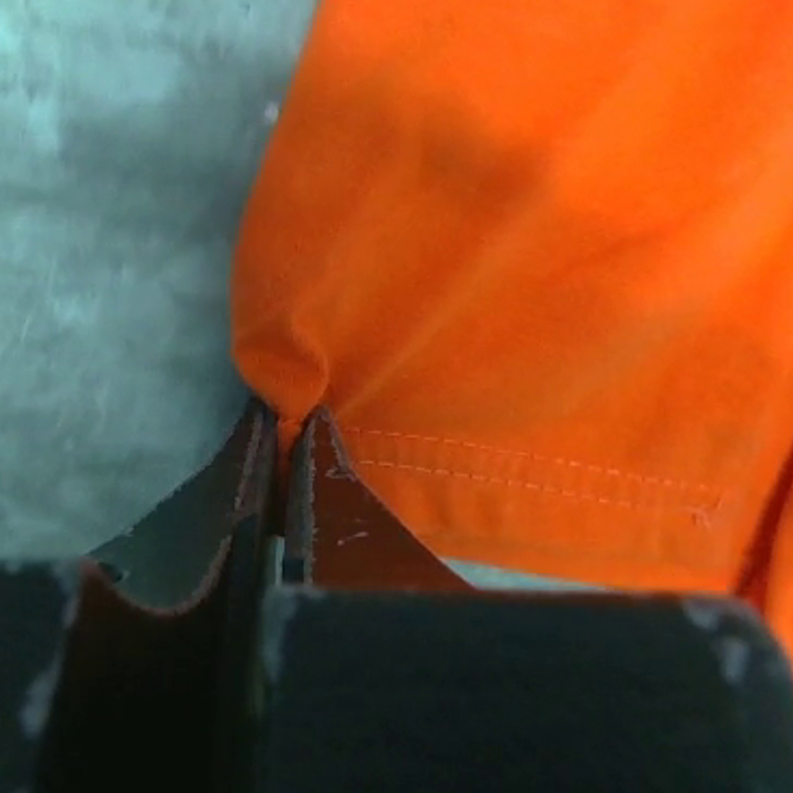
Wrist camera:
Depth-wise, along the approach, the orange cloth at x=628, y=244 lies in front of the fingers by 2.6 cm.
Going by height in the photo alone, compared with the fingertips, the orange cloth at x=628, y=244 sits higher.
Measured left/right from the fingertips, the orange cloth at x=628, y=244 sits 6.0 cm right.
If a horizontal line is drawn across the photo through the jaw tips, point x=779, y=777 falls below it.
